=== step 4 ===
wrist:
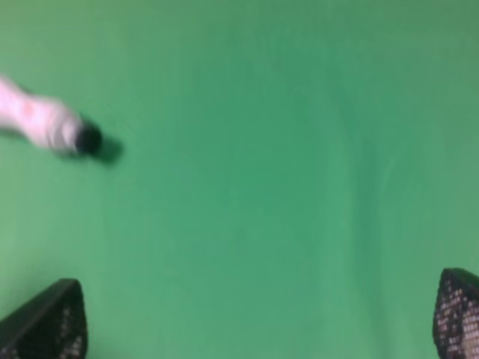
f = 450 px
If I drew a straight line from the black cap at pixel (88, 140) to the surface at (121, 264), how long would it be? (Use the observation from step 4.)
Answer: 0.111 m
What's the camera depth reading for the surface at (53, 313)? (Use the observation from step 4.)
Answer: 0.099 m
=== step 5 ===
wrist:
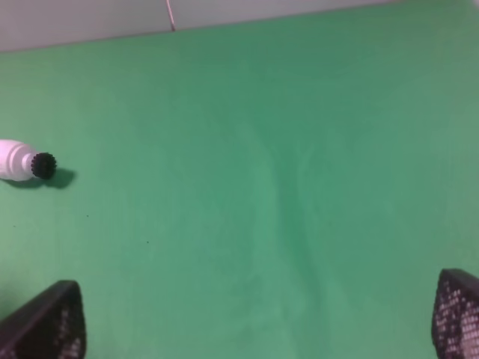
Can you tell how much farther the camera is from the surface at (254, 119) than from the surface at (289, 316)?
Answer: 0.156 m
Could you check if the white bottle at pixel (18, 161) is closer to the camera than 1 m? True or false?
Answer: True
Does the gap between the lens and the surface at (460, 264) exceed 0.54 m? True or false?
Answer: False
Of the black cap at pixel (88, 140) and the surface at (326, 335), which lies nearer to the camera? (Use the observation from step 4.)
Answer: The surface at (326, 335)
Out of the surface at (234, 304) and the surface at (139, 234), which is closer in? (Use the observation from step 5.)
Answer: The surface at (234, 304)
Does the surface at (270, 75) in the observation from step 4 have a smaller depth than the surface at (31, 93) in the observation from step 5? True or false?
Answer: True
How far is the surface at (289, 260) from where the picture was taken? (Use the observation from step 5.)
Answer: 0.386 m
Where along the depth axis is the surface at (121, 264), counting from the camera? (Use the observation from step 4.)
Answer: 0.377 m
